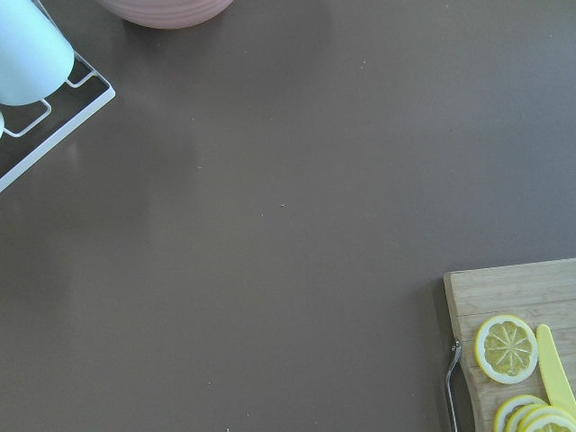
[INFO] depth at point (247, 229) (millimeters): 401
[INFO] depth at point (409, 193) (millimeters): 422
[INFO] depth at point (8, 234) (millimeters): 385
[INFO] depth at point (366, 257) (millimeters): 402
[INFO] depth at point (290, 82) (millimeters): 442
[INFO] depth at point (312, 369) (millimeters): 375
